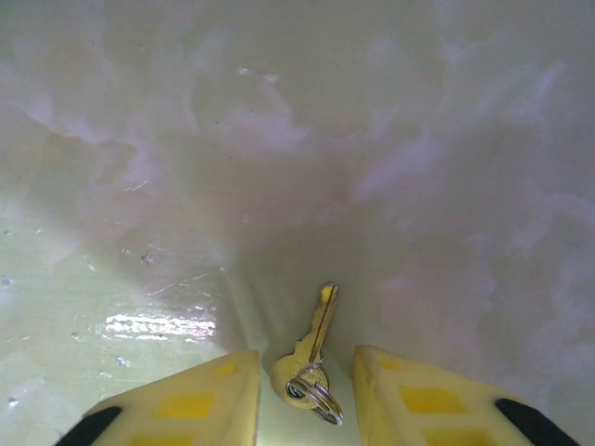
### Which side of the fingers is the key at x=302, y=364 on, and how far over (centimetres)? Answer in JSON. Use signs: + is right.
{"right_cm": -0.1}

